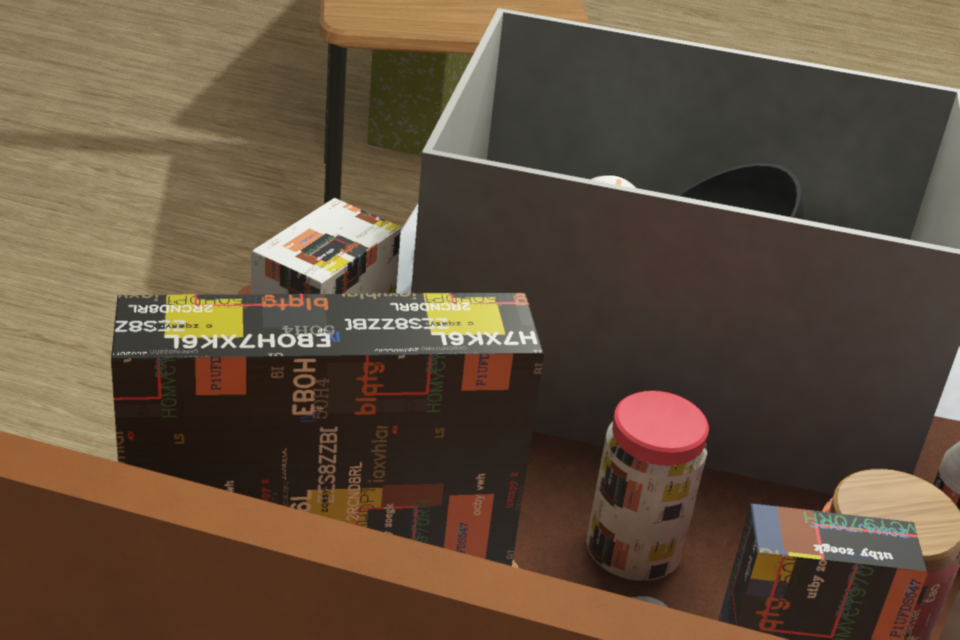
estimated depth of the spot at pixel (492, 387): 69 centimetres
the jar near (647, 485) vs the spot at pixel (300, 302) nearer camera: The spot at pixel (300, 302)
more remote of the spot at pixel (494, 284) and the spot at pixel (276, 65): The spot at pixel (276, 65)
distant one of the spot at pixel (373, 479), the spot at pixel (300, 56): The spot at pixel (300, 56)
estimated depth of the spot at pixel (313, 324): 68 centimetres
